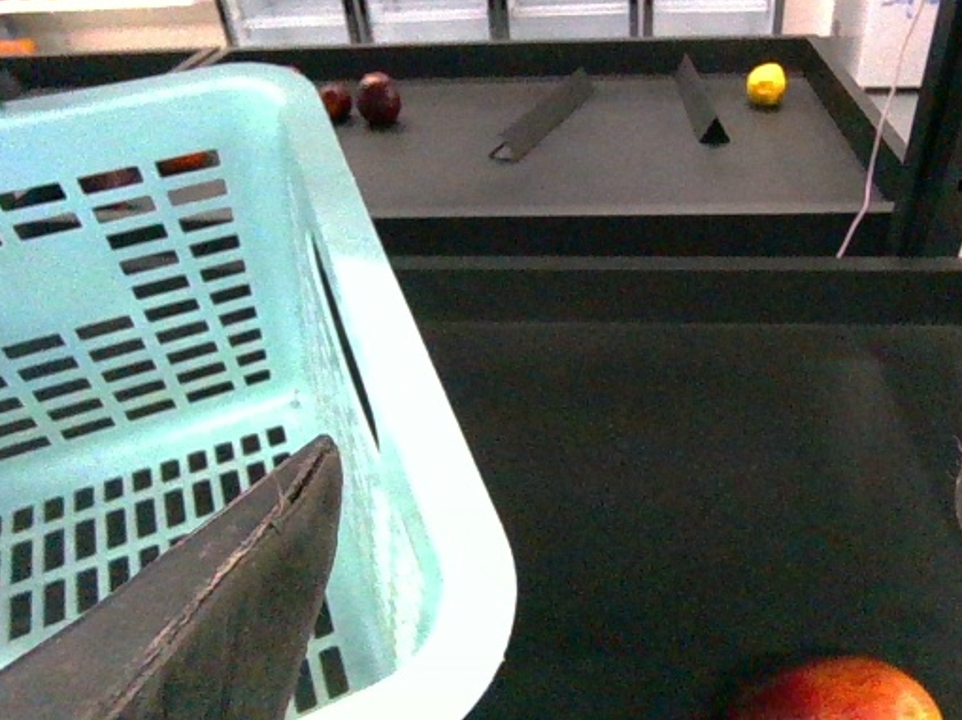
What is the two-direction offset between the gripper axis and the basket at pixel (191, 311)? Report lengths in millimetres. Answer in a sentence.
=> It's 198 mm to the left and 114 mm down in the gripper's frame.
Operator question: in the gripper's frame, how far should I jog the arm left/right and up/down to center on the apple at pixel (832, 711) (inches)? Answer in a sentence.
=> The gripper should go 5.0 in to the right and 13.1 in down.
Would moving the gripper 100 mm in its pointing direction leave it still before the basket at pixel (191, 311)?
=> Yes
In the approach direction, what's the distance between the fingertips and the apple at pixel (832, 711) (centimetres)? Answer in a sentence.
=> The forward offset of the apple at pixel (832, 711) from the gripper's fingertips along the tool axis is 16.7 cm.
